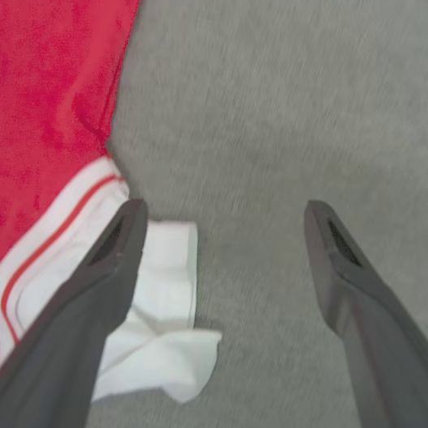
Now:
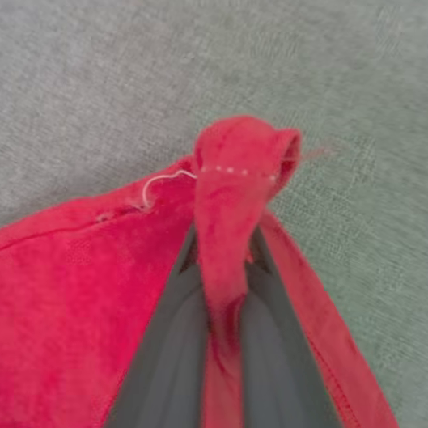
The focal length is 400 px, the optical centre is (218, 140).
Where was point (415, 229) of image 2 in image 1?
out of view
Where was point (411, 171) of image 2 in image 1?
out of view
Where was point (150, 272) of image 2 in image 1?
out of view
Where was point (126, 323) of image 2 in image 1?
out of view
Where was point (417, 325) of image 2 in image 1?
out of view
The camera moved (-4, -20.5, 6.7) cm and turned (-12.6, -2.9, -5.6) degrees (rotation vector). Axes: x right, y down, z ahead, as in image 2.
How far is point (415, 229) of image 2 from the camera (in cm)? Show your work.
Match in image 1: out of view, so can't triangulate
Estimated depth ≈ 13.3 cm
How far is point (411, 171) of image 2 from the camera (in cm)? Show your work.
Match in image 1: out of view, so can't triangulate
Estimated depth ≈ 13.4 cm
